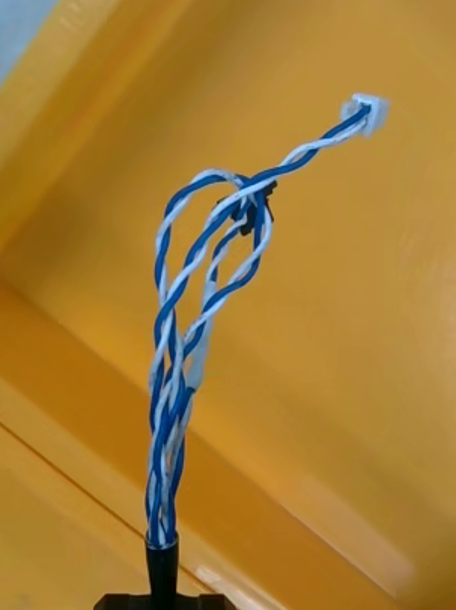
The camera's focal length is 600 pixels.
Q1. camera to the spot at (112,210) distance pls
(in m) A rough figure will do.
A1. Approximately 0.26 metres.

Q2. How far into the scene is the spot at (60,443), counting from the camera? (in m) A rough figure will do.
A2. Approximately 0.22 metres.

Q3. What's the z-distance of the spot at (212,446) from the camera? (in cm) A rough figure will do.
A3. Approximately 28 centimetres.

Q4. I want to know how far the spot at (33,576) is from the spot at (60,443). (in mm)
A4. Approximately 136 millimetres.

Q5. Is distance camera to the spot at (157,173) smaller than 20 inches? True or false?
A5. True.

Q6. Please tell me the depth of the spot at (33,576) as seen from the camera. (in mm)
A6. Approximately 305 millimetres.

